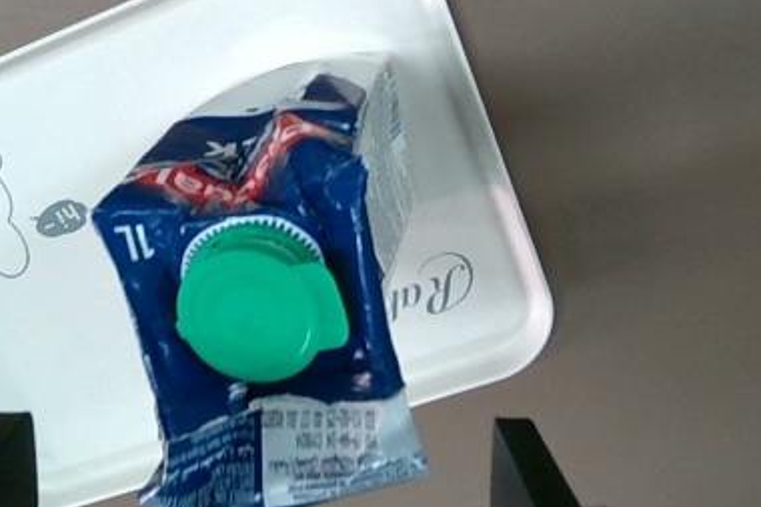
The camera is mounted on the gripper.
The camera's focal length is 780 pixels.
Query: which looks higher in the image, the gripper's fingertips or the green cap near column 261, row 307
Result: The green cap near column 261, row 307 is higher in the image.
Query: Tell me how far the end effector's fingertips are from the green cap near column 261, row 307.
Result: 31 millimeters in a straight line.
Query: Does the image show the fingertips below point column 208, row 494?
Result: No.
